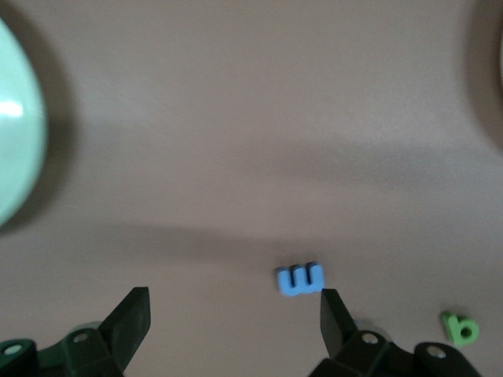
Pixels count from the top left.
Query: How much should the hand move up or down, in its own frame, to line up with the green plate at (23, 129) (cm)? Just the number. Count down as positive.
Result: -10.3
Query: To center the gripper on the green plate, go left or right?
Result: left
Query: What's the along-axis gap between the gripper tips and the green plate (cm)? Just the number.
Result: 6.7
